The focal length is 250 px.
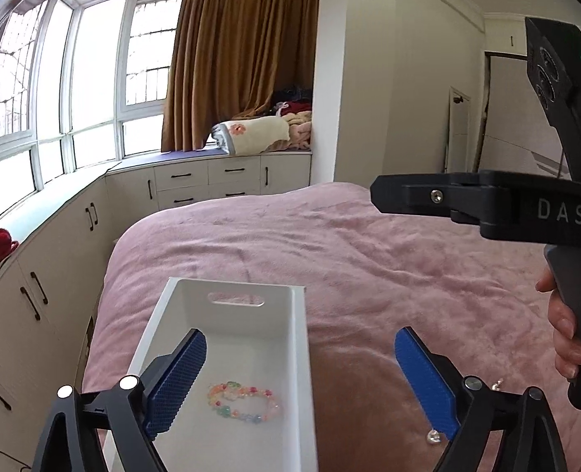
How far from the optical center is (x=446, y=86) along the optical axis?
1612mm

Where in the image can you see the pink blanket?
(378, 257)

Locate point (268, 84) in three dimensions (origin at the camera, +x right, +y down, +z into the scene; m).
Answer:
(-0.182, -1.211, 1.766)

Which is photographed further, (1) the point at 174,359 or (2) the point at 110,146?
(2) the point at 110,146

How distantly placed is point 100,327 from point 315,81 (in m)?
1.81

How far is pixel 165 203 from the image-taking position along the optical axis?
1.53m

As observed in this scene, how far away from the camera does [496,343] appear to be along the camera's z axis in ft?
1.05

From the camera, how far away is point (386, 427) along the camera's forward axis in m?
0.23

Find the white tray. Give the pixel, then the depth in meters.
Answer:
(229, 291), 0.327 meters

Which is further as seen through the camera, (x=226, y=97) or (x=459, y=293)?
(x=226, y=97)

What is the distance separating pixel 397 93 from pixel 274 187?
114.6 centimetres

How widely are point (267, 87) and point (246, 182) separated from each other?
0.84 metres

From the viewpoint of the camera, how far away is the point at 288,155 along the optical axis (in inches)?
67.21

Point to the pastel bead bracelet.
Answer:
(242, 397)

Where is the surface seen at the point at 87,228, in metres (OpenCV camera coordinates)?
(-1.053, -0.070, 1.008)

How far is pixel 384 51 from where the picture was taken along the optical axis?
4.048ft

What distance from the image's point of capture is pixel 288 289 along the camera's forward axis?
0.33 m

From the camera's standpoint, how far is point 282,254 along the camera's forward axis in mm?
559

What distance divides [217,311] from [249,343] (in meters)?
0.07

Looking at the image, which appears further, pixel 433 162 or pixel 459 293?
pixel 433 162
